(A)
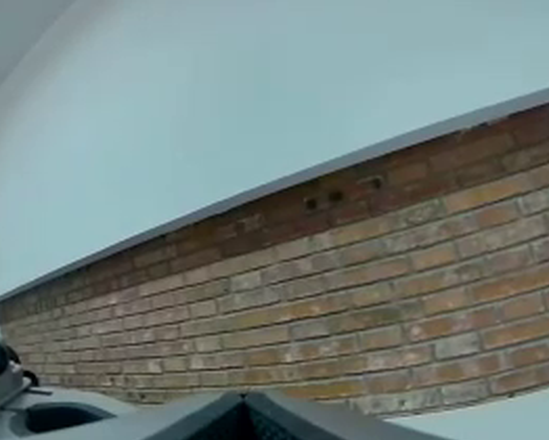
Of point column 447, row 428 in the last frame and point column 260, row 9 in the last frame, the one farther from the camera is point column 260, row 9 in the last frame.
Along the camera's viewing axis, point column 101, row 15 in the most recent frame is 1399 millimeters out.
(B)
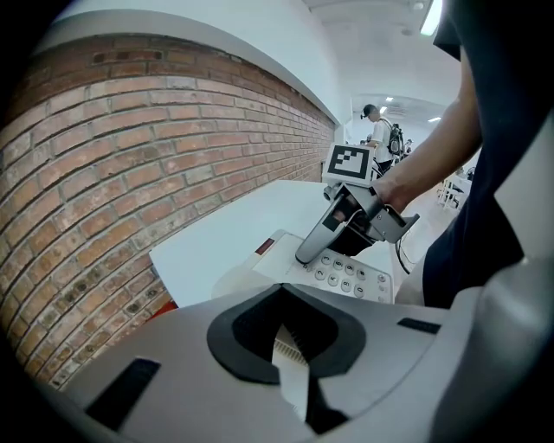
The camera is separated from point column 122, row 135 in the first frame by 1127 millimeters.
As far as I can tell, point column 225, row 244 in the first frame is 1029 millimeters from the camera.
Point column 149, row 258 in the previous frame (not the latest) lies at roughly 1159 millimeters from the camera.
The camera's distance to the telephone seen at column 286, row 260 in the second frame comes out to 176 millimeters.
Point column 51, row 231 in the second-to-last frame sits 1259 millimeters from the camera.
